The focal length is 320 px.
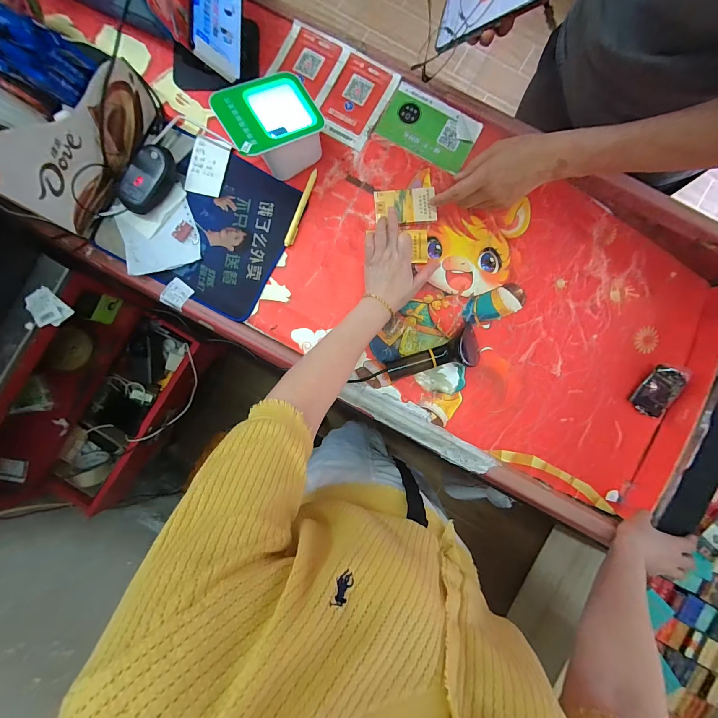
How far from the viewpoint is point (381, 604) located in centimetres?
22.7

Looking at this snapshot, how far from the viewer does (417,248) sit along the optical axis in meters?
0.53

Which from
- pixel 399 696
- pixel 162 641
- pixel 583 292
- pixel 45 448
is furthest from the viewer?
pixel 45 448

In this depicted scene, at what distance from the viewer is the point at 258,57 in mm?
563

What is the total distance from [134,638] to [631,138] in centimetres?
64.5

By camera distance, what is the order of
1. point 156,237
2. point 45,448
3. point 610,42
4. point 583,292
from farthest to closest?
point 45,448 > point 583,292 > point 156,237 > point 610,42

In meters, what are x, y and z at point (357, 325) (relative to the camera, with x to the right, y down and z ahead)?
(-0.002, -0.046, 0.447)

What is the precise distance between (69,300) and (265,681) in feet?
2.32

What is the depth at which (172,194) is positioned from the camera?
53.8 centimetres

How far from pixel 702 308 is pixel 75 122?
1101 millimetres

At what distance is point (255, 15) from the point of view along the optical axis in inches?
21.89

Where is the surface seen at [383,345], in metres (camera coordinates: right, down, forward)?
(0.042, -0.022, 0.547)

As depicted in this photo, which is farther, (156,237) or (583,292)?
(583,292)

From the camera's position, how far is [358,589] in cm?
23.3

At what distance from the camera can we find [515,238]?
57.1 centimetres

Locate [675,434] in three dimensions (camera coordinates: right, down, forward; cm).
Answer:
(57.5, 13.7, 58.7)

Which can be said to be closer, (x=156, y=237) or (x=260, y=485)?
(x=260, y=485)

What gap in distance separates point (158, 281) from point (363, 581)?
55.0 centimetres

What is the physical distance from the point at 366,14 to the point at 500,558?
2.35m

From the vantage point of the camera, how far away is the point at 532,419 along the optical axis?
0.59 meters

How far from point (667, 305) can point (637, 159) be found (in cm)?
37.1

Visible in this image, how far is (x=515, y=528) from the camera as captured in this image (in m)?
1.25

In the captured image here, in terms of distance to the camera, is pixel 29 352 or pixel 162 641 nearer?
pixel 162 641
